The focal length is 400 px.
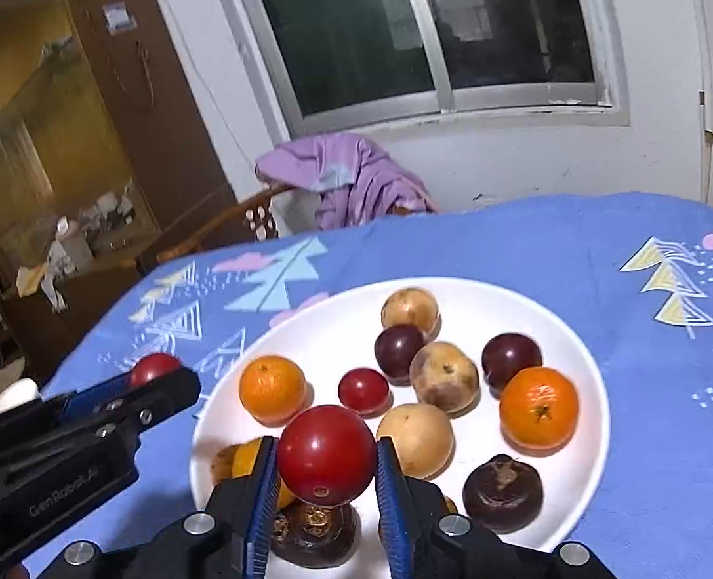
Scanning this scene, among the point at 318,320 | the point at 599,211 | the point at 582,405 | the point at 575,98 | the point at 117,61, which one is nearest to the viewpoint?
the point at 582,405

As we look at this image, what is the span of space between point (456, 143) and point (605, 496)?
1170 mm

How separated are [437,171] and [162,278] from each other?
942 mm

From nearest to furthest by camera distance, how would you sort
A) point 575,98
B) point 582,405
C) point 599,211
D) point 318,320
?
point 582,405, point 318,320, point 599,211, point 575,98

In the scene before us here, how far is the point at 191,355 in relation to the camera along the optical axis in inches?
15.17

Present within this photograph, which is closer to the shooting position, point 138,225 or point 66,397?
point 66,397

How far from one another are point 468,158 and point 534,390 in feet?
3.734

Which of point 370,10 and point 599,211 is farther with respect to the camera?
point 370,10

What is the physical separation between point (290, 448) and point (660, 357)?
277 millimetres

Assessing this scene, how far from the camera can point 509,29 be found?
3.363 ft

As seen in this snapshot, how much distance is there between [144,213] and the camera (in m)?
1.095

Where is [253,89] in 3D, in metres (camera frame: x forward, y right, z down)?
(1.217, -0.330, -0.687)

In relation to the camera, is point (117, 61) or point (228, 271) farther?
point (117, 61)

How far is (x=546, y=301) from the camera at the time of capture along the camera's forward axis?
0.317 m

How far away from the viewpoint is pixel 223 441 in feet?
0.804

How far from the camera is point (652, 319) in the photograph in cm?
26.1

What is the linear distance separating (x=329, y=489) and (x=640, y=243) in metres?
0.404

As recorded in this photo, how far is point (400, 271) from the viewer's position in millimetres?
401

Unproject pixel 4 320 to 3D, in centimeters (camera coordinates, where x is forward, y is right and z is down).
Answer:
(130.2, -156.6, 7.1)

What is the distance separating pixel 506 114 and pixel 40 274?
1720 millimetres

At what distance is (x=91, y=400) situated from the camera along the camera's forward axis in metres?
0.154

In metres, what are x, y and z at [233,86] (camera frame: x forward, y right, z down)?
(1.212, -0.398, -0.705)

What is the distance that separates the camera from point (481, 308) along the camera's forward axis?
0.973 ft
